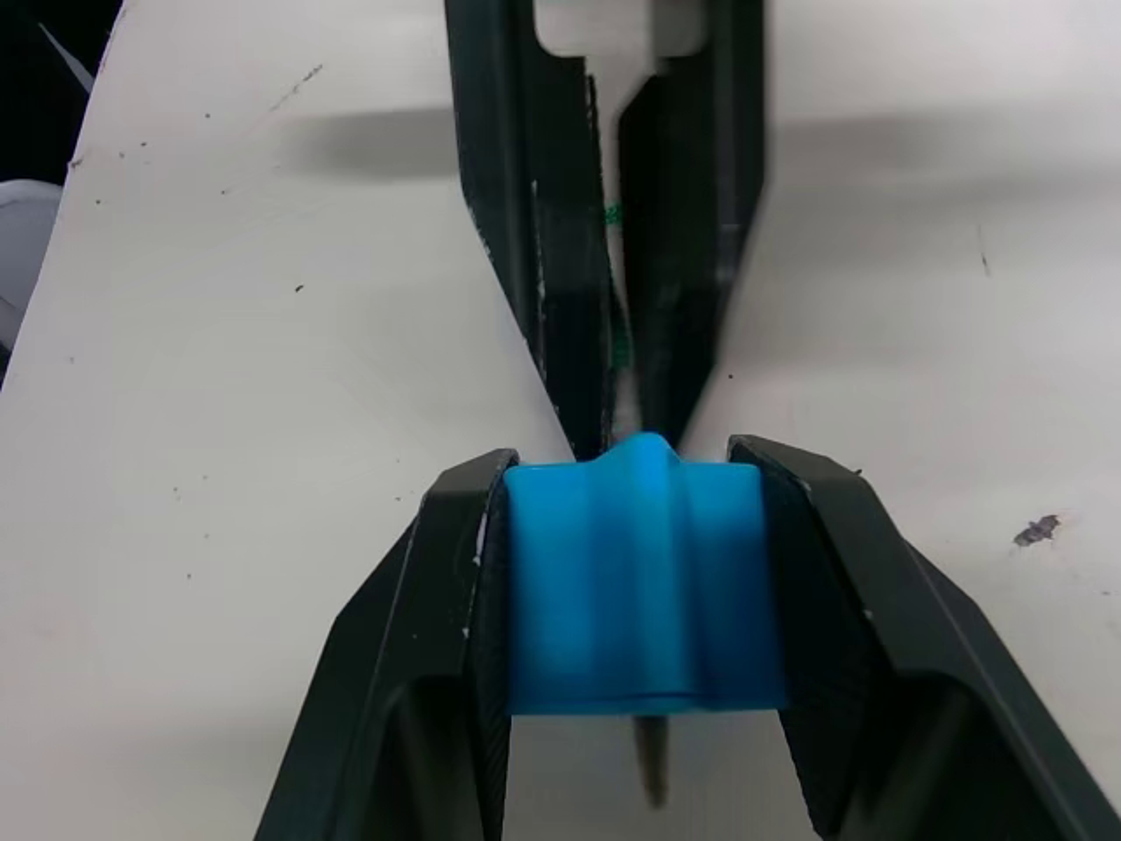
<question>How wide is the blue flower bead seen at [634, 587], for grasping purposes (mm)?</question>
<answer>29 millimeters.</answer>
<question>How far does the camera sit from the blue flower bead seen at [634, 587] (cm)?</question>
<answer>7.3 centimeters.</answer>
